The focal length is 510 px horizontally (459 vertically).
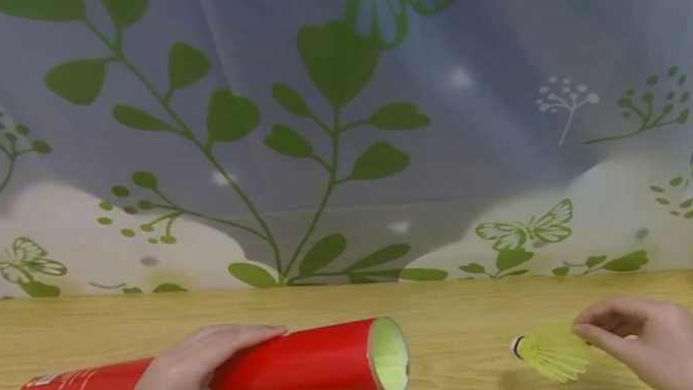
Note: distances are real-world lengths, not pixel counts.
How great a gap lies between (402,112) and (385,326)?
0.703 feet

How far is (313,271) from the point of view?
2.148ft

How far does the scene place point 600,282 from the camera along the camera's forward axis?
0.662 meters

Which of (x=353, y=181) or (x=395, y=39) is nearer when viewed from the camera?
(x=395, y=39)

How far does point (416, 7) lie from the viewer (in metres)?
0.421

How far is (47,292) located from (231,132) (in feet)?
1.307

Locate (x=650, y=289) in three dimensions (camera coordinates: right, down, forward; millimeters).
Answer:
(409, 140, 643)

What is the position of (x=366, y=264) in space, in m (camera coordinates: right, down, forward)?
(0.026, 0.098, 0.643)

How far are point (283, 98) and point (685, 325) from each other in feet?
1.305

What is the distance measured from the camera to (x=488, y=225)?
584 mm

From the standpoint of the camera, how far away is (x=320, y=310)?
65.4cm

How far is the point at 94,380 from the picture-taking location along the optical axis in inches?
18.99

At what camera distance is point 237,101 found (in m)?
0.472

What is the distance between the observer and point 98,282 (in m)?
0.676

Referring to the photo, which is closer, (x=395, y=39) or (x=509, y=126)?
(x=395, y=39)

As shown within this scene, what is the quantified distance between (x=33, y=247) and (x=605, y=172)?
0.658m

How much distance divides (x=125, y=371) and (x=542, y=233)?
1.552ft

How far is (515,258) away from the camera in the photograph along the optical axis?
2.093ft

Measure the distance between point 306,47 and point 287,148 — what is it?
4.52 inches

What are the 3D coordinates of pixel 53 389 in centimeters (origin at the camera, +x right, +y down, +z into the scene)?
(-27.3, 20.3, 49.1)
